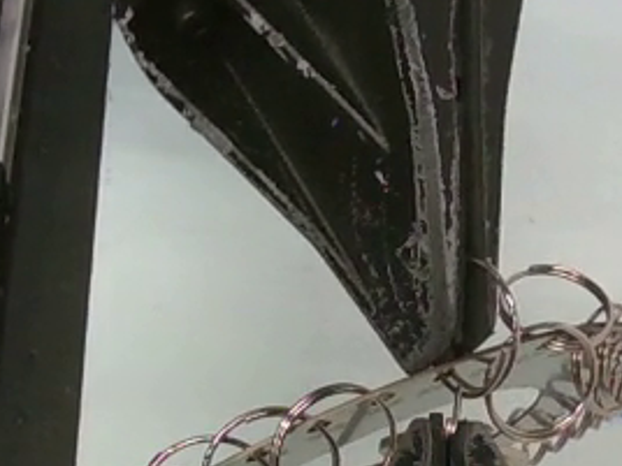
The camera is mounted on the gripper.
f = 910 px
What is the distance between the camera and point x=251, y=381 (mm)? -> Its depth is about 407 mm.
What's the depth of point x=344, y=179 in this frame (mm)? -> It's about 154 mm away.
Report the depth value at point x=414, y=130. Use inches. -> It's roughly 6 in from the lens.
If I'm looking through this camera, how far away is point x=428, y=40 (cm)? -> About 14 cm from the camera.
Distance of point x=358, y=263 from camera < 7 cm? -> No
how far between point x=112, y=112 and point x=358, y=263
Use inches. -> Somewhere around 13 in.
